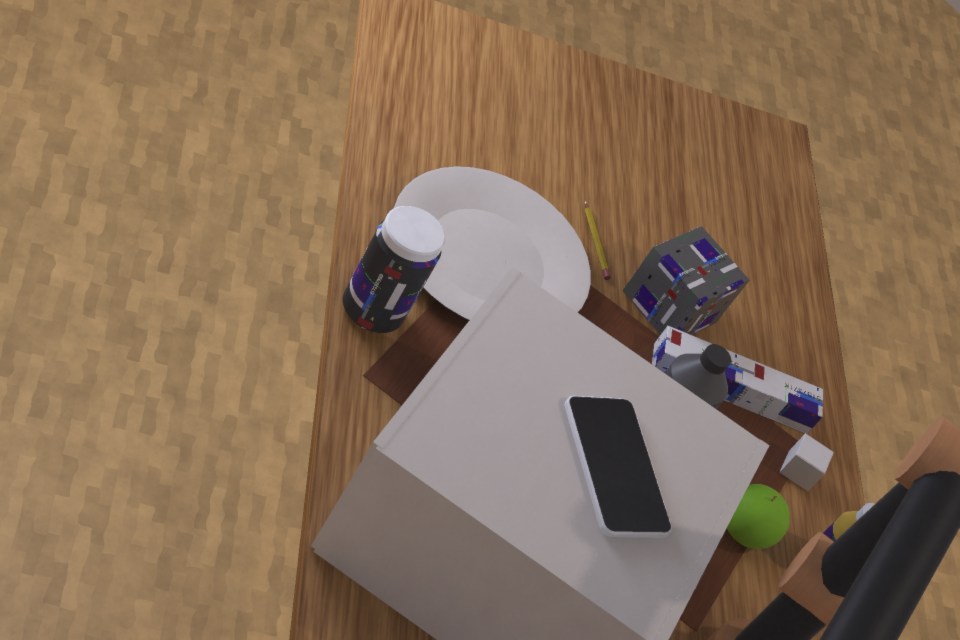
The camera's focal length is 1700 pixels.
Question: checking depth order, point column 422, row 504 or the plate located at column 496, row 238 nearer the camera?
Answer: Point column 422, row 504

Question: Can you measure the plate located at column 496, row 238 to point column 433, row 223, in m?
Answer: 0.23 metres

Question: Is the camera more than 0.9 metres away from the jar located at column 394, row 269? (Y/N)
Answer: Y

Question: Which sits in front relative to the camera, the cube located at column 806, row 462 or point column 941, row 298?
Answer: The cube located at column 806, row 462

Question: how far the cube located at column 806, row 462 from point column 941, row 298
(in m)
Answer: 2.05 metres

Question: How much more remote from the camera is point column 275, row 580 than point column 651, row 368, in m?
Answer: 1.01 metres

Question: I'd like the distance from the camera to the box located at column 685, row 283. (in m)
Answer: 1.91 metres

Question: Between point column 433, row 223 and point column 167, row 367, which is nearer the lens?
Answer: Point column 433, row 223

